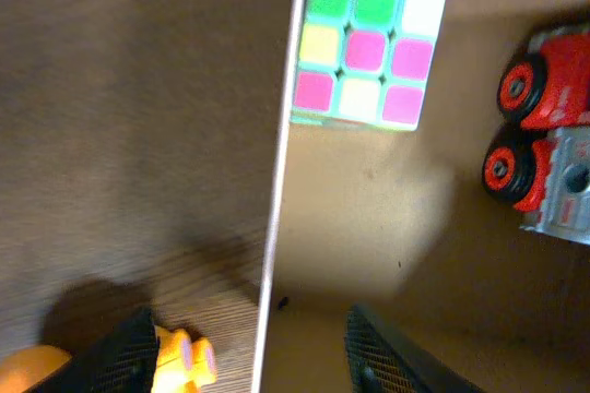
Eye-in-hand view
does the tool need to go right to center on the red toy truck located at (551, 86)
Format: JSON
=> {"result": true}
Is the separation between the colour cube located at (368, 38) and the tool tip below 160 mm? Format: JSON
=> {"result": true}
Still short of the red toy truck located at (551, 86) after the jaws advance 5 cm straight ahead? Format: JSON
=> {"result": true}
